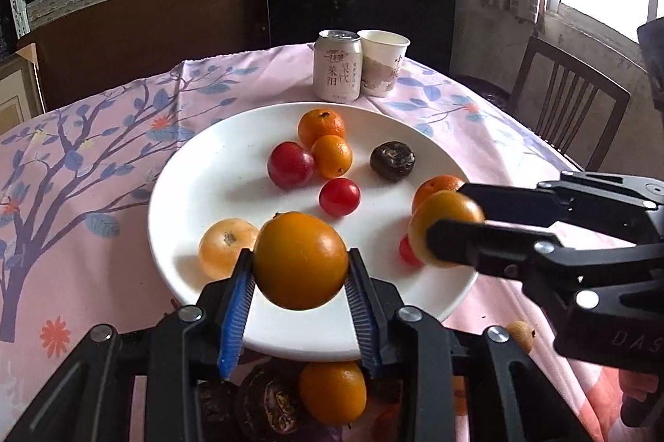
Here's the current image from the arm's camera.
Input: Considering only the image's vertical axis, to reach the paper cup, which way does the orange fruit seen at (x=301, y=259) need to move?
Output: Up.
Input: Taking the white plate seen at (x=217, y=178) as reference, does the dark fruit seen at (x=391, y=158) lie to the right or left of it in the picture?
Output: Right.
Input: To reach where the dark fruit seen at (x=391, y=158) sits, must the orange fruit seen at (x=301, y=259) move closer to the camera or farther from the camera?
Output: Farther.
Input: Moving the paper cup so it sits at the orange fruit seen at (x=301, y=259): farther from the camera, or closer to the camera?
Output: Closer.
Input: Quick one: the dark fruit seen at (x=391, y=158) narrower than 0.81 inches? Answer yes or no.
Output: No.
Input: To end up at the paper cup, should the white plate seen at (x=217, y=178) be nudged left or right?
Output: Right.
